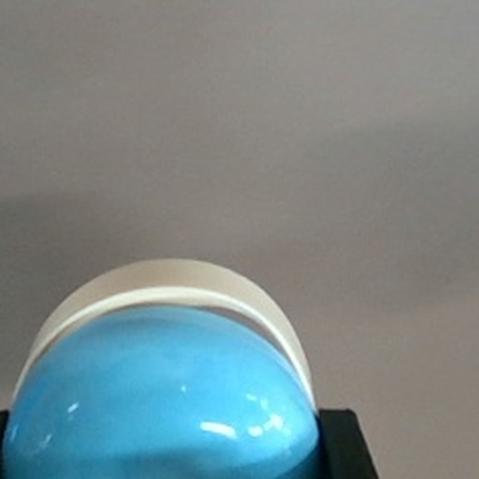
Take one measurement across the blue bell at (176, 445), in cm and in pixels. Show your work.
Physical span ≈ 5.4 cm
Edge pixels: (3, 445), (318, 445)
Apparent span = 318 − 3 = 315 px
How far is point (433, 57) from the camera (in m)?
0.245
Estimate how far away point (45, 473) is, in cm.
12.6
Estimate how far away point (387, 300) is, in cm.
27.0
